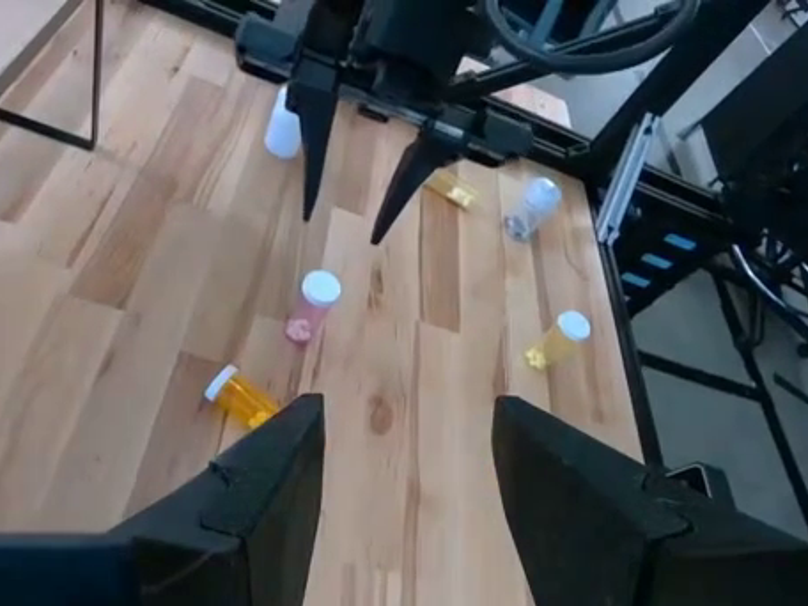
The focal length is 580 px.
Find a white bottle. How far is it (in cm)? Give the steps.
Location: (537, 204)
Edge pixels: (513, 238), (552, 181)
Span in pixels = √((552 - 513)² + (238 - 181)²) = 69 px
Real span ≈ 7.3 cm
Depth = focal length · real span / span in pixels = 580 · 7.3 / 69 = 61.4 cm
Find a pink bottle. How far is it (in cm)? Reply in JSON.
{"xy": [321, 284], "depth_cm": 39.6}
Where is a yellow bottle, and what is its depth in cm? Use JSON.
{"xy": [240, 397], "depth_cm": 37.9}
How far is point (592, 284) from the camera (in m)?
0.616
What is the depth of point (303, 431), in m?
0.087
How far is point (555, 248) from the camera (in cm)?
62.6
